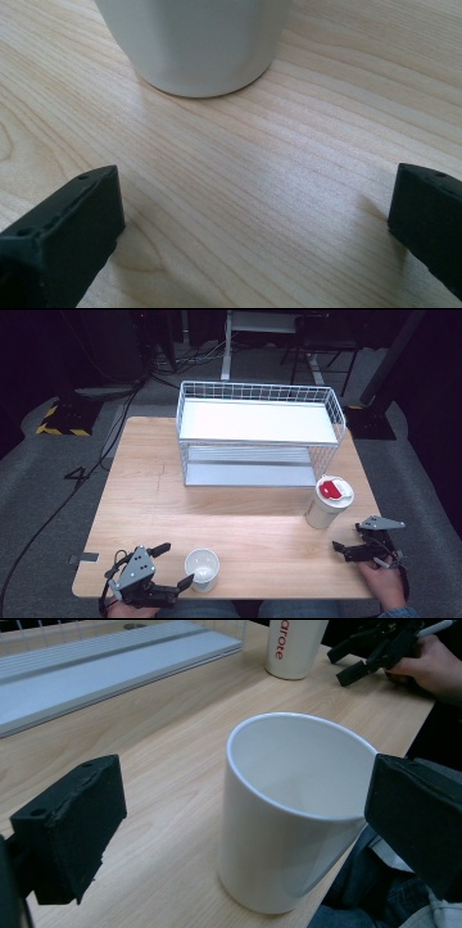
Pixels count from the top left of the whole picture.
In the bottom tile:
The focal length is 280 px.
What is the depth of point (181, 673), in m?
0.406
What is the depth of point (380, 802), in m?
0.087
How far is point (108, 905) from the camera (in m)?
0.168
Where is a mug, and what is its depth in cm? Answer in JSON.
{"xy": [288, 812], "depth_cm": 10.3}
